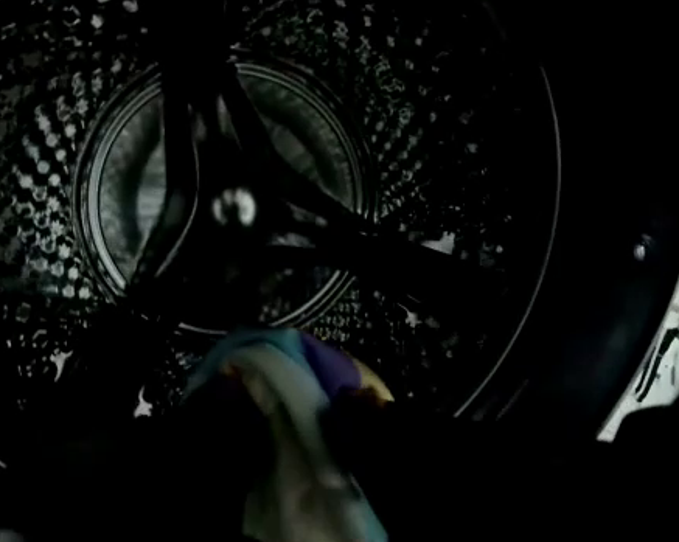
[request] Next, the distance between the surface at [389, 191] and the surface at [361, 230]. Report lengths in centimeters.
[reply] 9.1 cm
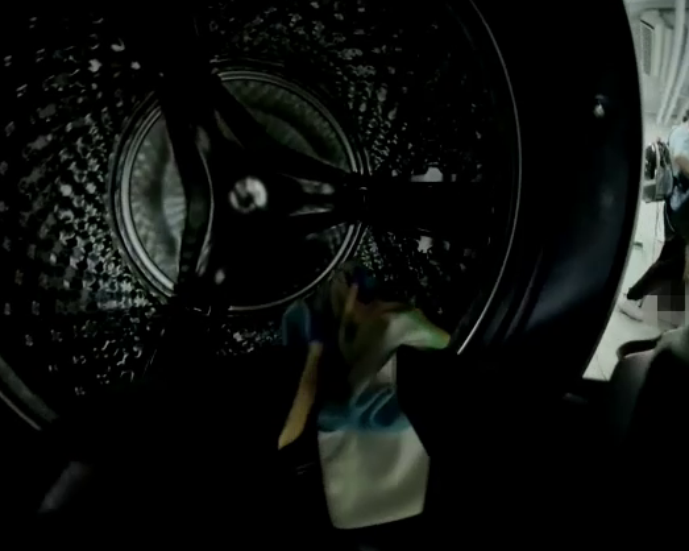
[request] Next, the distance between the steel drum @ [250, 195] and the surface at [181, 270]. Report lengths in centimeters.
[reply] 20.2 cm
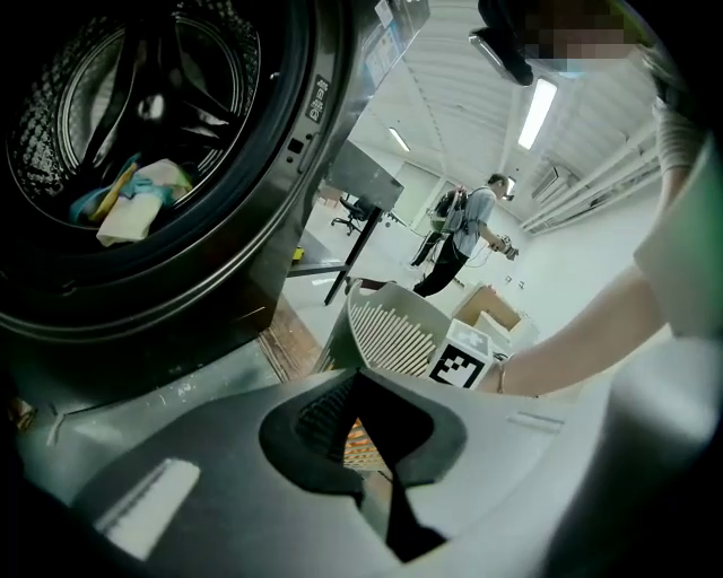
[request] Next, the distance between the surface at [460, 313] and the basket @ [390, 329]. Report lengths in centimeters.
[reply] 198.6 cm
